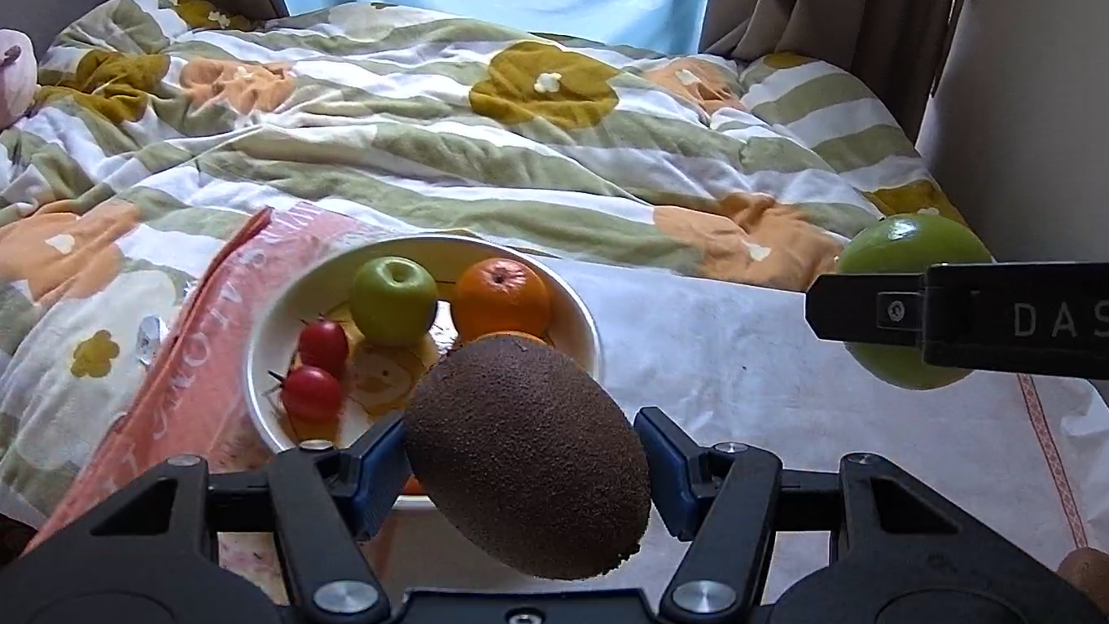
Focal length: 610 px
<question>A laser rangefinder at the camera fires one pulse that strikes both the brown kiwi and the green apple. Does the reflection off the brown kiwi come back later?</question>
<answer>no</answer>
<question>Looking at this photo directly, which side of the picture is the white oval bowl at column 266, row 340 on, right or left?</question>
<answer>left</answer>
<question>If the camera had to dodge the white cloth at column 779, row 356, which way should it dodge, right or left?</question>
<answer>left</answer>
